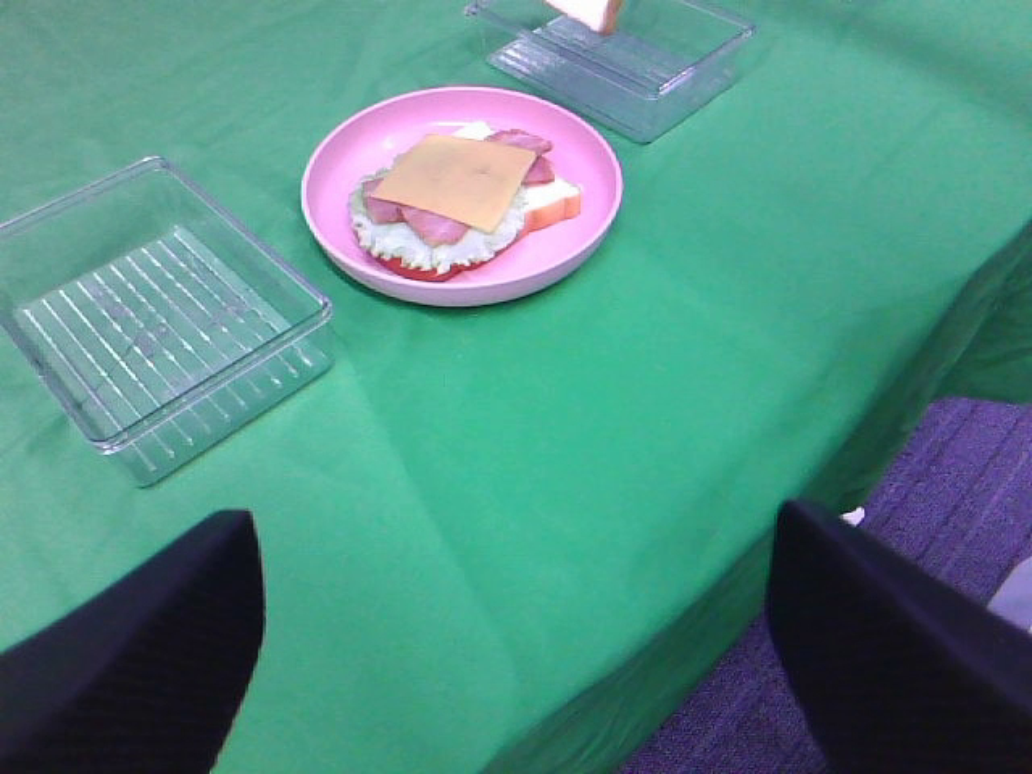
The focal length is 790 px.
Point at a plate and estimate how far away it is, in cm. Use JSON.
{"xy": [389, 128], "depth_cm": 58.0}
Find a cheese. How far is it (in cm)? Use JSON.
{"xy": [460, 178], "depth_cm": 51.8}
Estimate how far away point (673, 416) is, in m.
0.44
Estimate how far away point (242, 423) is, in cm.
43.3
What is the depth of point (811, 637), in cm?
10.7
